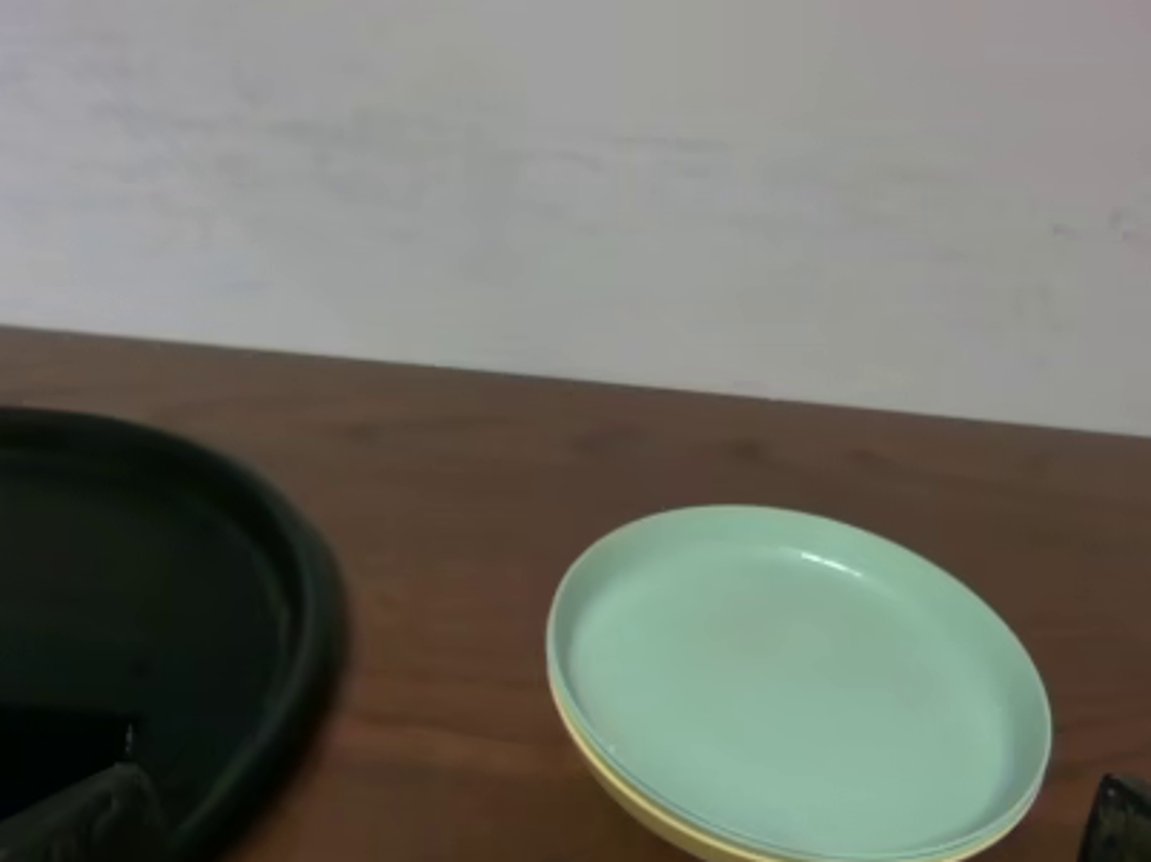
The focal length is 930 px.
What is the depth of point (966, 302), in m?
0.59
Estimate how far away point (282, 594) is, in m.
0.38
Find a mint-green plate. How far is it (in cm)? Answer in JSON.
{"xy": [805, 680], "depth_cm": 36.9}
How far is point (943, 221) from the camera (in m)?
0.57
